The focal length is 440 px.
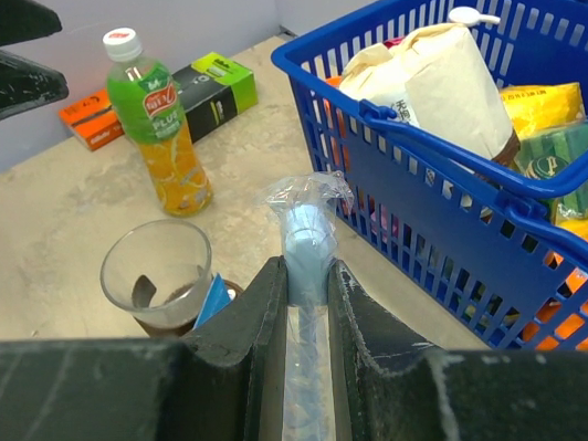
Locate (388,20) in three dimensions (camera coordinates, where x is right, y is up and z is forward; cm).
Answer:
(9.7, 20.5, 43.7)

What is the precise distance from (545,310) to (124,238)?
31.6 cm

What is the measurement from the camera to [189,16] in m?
0.726

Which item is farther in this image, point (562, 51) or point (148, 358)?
point (562, 51)

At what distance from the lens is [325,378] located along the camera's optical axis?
0.130 meters

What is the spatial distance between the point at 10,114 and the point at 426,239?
0.984 feet

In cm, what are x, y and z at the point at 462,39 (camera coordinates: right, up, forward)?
(12.6, 13.5, 31.5)

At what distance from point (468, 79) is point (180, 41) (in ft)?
1.868

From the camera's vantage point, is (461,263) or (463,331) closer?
(461,263)

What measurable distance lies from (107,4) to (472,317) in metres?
0.642

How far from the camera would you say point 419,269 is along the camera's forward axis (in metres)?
0.423

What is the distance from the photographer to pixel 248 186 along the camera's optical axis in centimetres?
56.1

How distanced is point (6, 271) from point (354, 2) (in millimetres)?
602

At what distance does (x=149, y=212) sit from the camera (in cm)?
54.8

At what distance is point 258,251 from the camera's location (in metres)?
0.493

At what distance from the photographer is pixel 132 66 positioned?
1.301 feet

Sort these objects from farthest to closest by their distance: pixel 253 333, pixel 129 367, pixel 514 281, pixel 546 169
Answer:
pixel 514 281 → pixel 546 169 → pixel 253 333 → pixel 129 367

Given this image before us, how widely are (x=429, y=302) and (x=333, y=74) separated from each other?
0.367 meters

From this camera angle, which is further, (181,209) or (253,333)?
(181,209)

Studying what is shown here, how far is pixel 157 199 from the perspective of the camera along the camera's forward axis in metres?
0.561

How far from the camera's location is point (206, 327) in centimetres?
8.8

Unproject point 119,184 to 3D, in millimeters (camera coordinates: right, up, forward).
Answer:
(-232, 49, 587)

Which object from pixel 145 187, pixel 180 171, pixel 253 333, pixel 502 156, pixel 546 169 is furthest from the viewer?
pixel 145 187
